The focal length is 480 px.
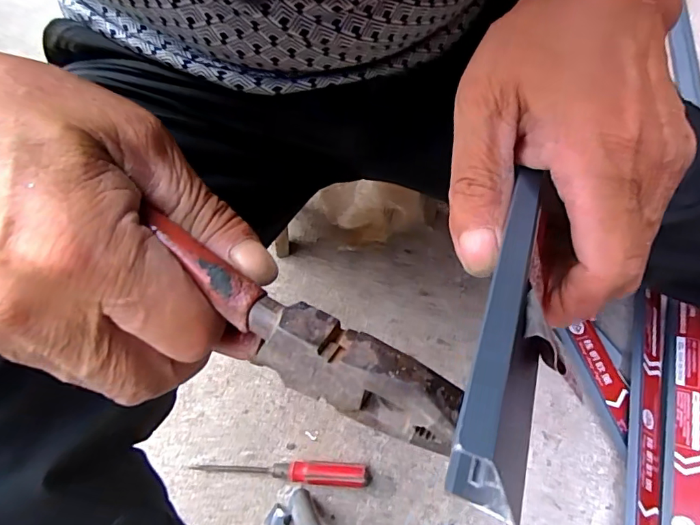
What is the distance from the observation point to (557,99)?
0.171m

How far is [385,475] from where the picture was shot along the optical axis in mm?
546

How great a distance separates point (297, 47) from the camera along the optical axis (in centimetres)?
31.1

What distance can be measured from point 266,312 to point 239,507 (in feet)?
1.512

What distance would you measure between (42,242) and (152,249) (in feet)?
0.090

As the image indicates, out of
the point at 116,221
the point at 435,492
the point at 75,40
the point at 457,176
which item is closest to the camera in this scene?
the point at 116,221

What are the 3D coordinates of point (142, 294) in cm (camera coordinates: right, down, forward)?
(-6.2, 1.0, 14.8)

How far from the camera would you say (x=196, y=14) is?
1.012ft

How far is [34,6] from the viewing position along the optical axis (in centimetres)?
114.3

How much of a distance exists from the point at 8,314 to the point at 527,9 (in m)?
0.219

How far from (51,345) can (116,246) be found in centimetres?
4.1

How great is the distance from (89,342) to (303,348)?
2.71 inches

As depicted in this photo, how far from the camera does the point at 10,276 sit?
0.456 ft

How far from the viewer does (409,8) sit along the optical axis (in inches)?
12.00

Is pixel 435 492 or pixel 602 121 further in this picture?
pixel 435 492

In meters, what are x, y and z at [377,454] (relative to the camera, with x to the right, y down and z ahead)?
(0.033, 0.225, 0.558)

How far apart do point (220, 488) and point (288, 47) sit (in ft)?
1.539

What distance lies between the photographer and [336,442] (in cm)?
56.8

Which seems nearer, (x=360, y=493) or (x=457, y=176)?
(x=457, y=176)

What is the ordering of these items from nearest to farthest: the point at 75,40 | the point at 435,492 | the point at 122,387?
the point at 122,387, the point at 75,40, the point at 435,492

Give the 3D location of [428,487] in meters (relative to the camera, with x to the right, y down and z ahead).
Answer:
(0.090, 0.255, 0.537)

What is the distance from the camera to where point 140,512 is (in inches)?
12.08
